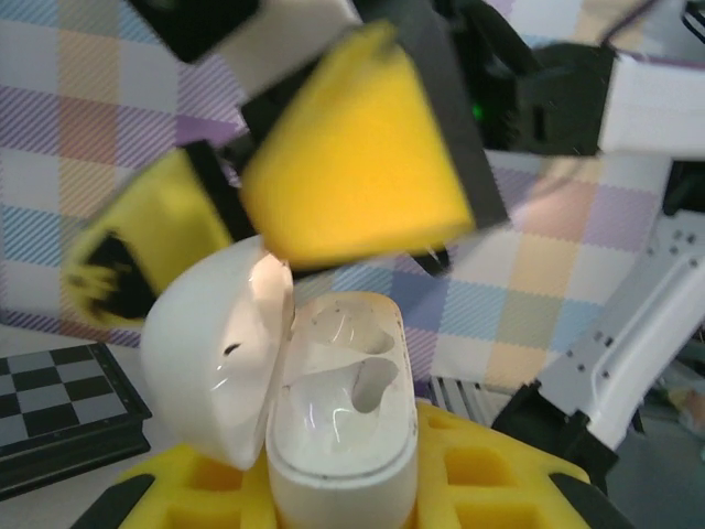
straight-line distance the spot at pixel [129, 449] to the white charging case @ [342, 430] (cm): 45.9
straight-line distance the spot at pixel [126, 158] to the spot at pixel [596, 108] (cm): 63.2
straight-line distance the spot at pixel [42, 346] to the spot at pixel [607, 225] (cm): 83.1
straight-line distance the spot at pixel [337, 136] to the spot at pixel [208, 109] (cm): 62.2
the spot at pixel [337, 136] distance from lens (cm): 6.9
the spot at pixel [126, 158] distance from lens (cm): 64.5
